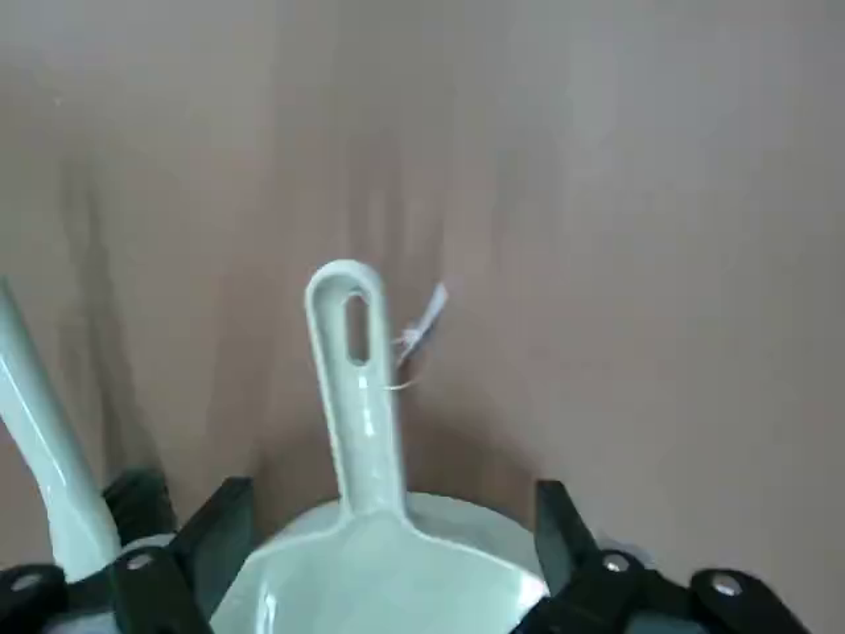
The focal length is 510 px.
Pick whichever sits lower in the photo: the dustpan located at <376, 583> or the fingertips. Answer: In the photo, the dustpan located at <376, 583> appears lower than the fingertips.
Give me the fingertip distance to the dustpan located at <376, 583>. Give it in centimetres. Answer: It's 15 centimetres.
